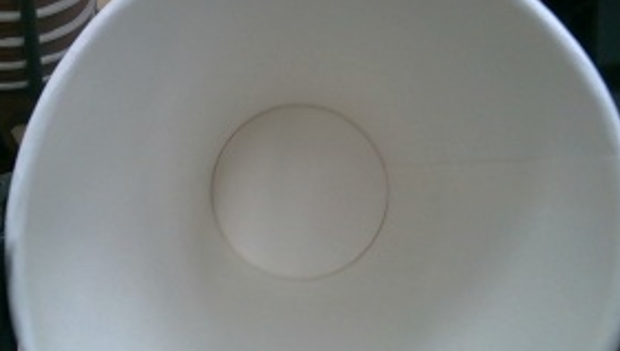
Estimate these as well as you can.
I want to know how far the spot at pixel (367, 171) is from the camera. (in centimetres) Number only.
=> 12.6
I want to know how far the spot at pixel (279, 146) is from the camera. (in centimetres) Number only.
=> 12.6
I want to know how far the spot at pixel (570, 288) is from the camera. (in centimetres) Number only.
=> 7.2
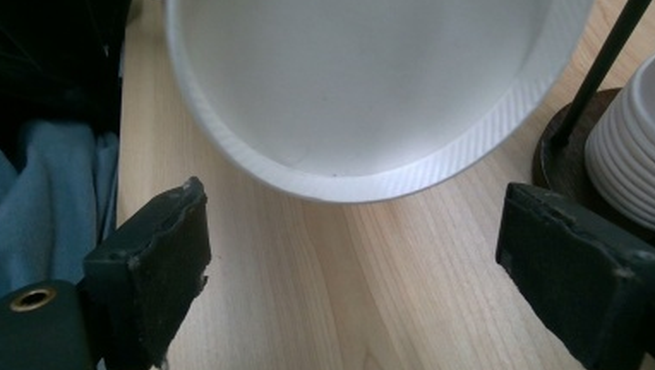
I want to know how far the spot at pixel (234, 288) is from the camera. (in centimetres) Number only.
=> 19.6
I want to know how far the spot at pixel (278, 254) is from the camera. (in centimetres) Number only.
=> 20.1
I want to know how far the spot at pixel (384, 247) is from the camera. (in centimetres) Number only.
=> 19.4
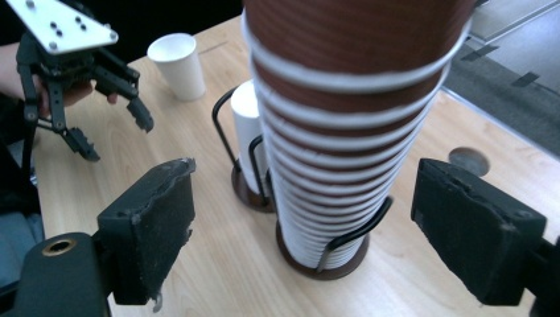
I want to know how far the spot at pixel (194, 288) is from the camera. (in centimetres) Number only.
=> 31.8
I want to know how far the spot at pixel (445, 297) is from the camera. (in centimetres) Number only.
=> 28.9
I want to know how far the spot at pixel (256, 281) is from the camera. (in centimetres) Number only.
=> 31.5
